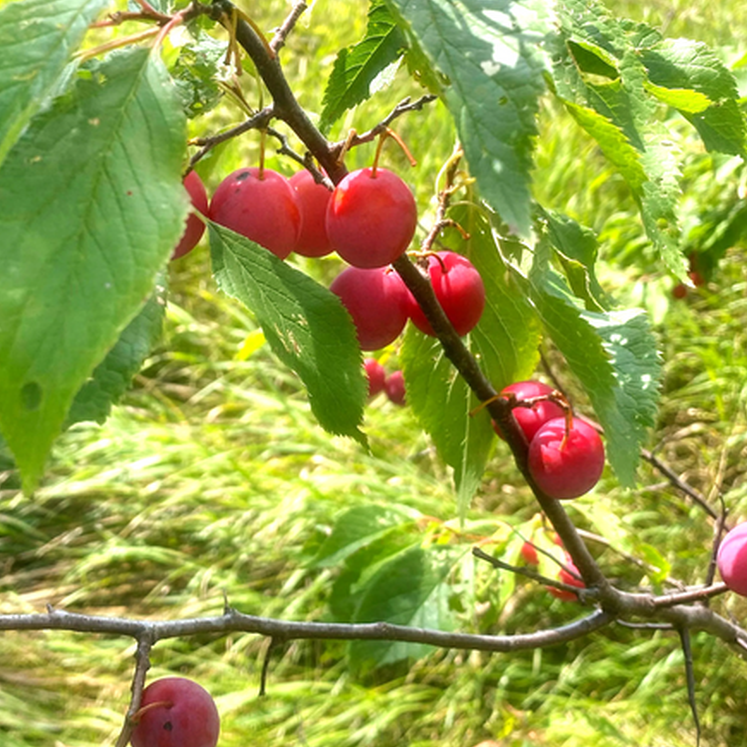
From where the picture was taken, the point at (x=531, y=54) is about two hundred ninety millimetres away.
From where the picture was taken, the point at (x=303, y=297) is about three hundred seventy-three millimetres away.
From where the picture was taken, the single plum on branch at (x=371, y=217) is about three hundred sixty-nine millimetres away.
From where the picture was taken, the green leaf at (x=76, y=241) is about two hundred seventy-nine millimetres away.
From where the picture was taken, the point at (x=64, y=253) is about two hundred seventy-eight millimetres away.
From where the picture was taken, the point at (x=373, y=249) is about three hundred seventy-one millimetres away.
